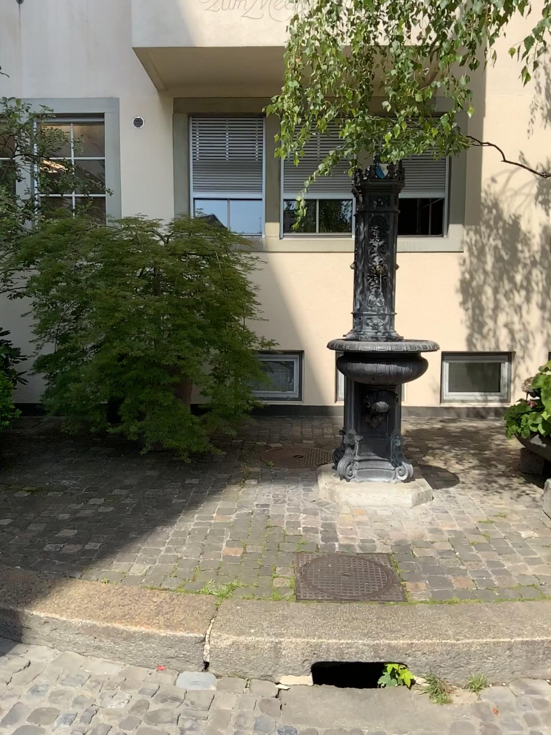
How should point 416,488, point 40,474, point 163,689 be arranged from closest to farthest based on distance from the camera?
point 163,689 < point 416,488 < point 40,474

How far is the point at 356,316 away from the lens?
3947 mm

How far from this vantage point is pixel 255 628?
2.47 meters

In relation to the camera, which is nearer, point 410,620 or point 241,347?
point 410,620

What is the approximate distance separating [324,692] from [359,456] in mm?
1852

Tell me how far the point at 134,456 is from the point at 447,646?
9.99ft

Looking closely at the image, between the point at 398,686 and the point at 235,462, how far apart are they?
253cm

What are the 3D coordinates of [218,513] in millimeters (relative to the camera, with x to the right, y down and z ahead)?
(-349, 885, 3645)

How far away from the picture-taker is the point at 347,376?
3592mm

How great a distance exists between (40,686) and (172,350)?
244 cm

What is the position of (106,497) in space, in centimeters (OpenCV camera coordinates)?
(-109, 84, 390)

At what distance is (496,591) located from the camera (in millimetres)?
2736

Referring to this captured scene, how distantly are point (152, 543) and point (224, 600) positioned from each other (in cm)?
70

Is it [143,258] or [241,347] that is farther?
[241,347]

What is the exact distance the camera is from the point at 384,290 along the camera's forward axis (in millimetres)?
3941

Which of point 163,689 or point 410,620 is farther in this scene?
point 410,620

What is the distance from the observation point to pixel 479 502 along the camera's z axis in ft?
12.6

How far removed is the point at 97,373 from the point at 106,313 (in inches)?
17.5

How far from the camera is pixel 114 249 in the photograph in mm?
4355

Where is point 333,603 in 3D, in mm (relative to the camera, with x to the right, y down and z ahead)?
(242, 1022, 2633)

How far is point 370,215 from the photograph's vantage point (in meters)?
3.88

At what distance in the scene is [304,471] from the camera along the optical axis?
4527mm

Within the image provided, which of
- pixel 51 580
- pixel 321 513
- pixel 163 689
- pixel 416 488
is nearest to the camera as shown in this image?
pixel 163 689
